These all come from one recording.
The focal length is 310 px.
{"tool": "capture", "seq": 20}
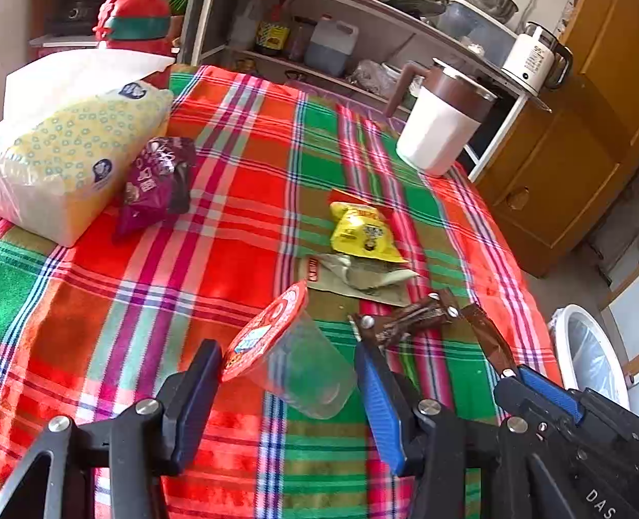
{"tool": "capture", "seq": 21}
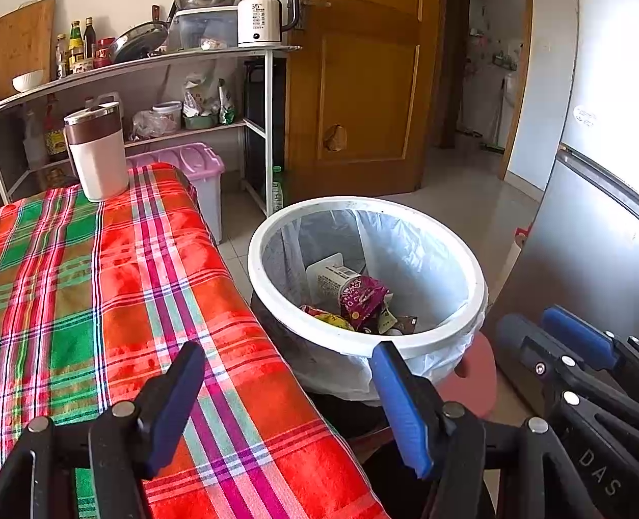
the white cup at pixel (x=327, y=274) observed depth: 406 mm
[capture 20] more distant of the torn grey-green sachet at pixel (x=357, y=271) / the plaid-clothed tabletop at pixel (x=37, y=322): the torn grey-green sachet
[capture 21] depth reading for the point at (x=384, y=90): 1262 mm
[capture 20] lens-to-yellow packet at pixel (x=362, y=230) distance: 199 mm
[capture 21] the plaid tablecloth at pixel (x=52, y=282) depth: 231 mm
